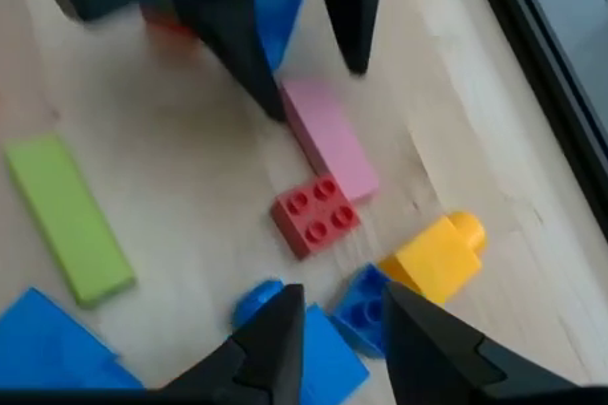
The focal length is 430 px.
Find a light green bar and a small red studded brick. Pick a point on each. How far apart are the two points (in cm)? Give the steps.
Light green bar: at (44, 169), depth ~ 18.0 cm
Small red studded brick: at (315, 217), depth ~ 20.4 cm
Offset across the image ~ 11.6 cm
Depth offset = 20.4 - 18.0 = 2.4 cm
Total distance = sqrt(offset across the image**2 + depth offset**2) = sqrt(11.6**2 + 2.4**2) = 11.8 cm
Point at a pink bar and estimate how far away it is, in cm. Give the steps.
Location: (320, 125)
Edge pixels: (296, 79), (358, 200)
Size in pixels = sqrt((358 - 296)**2 + (200 - 79)**2) = 136 px
Actual size ~ 7.3 cm
Depth = focal length * actual size / size in pixels = 430 * 7.3 / 136 = 23.1 cm
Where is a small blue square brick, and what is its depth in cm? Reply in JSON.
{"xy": [336, 373], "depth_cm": 17.2}
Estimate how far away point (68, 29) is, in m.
0.22
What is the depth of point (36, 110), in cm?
20.0
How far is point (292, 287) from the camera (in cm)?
10.3
